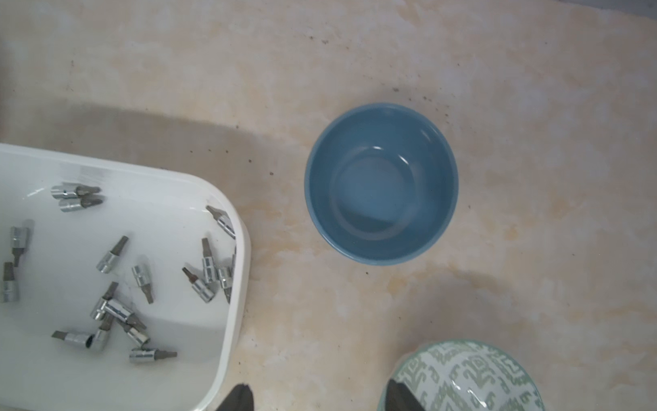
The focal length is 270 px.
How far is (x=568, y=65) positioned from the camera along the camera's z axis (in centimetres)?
27.3

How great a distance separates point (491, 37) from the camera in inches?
10.86

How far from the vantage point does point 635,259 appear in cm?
25.0

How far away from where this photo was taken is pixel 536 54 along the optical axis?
0.274m

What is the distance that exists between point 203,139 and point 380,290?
8.34 inches

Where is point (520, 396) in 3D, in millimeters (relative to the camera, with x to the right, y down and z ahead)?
(140, 130, 192)

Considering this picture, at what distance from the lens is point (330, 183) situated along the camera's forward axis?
0.793 feet

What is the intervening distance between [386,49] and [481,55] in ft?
0.296

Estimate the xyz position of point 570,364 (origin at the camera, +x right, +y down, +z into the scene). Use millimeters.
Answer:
(215, 132, 237)

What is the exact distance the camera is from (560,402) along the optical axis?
233 millimetres

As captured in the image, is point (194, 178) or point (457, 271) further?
point (457, 271)

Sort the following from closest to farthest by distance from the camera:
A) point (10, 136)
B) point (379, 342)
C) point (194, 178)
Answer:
point (194, 178) < point (379, 342) < point (10, 136)

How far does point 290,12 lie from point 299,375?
31.9 cm

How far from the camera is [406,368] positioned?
0.219 m

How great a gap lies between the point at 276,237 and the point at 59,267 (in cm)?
20.5

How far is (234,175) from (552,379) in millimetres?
334

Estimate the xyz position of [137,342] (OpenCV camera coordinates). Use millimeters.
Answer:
(-173, 115, 230)

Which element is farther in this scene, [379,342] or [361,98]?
[361,98]

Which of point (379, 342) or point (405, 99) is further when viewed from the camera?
point (405, 99)

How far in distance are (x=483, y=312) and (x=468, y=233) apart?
67 millimetres

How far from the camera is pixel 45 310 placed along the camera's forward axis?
23.5cm

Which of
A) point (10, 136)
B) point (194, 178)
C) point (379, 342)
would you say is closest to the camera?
point (194, 178)

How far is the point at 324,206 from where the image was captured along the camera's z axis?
22.5 cm
